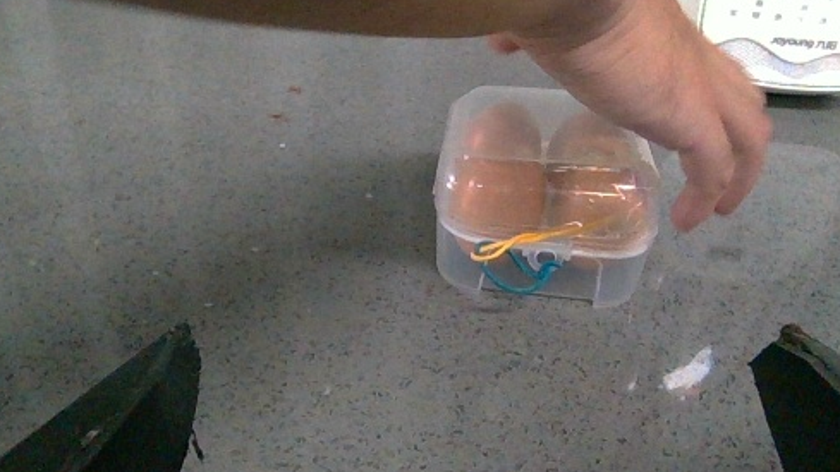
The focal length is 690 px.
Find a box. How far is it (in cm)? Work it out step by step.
Location: (545, 194)
Endpoints: (437, 181), (657, 207)
Size in pixels = sqrt((657 - 437)**2 + (207 - 181)**2) = 222 px
Actual size ~ 9.9 cm
Depth = focal length * actual size / size in pixels = 690 * 9.9 / 222 = 30.8 cm
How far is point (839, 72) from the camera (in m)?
0.486
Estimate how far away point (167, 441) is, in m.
0.088
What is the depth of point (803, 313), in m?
0.320
